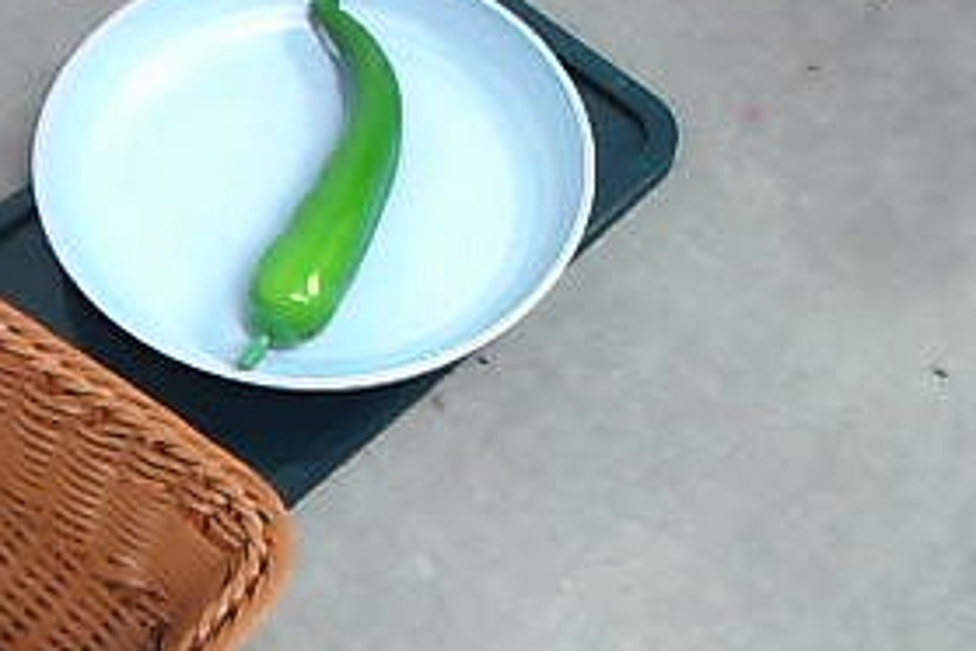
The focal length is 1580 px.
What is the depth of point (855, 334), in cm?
57.6
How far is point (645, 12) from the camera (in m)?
0.65
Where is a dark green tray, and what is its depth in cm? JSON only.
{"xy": [292, 435], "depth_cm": 54.2}
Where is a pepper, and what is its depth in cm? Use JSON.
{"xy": [299, 281], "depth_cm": 54.1}
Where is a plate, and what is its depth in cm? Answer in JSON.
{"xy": [190, 120], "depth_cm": 60.5}
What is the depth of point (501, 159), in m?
0.60
